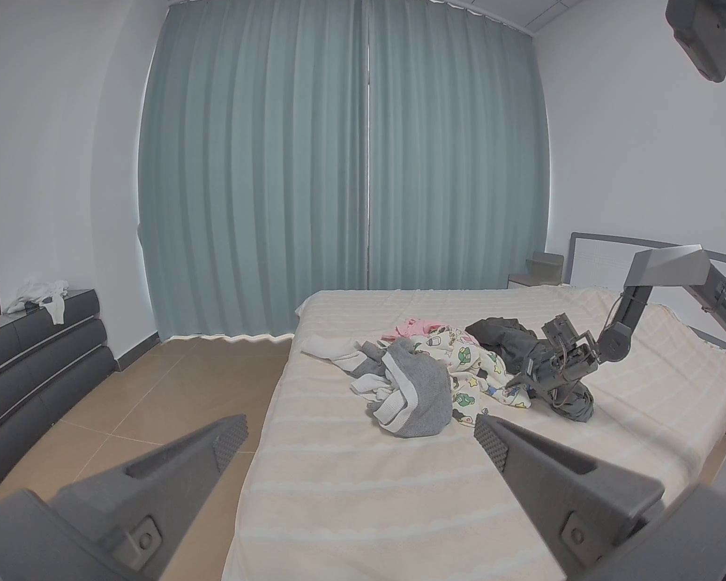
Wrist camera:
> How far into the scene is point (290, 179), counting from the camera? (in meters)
1.49 meters.
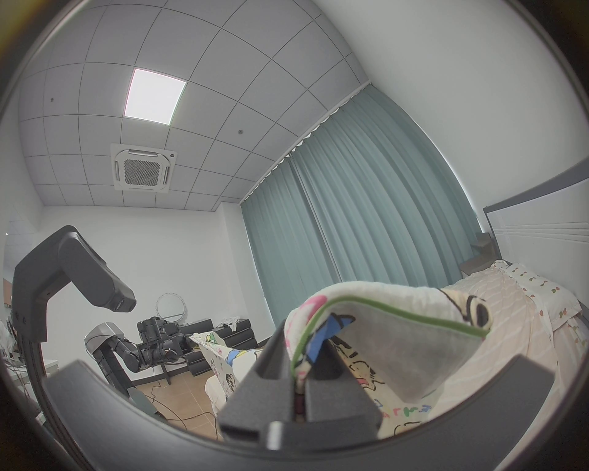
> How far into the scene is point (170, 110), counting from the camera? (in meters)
1.16 meters.
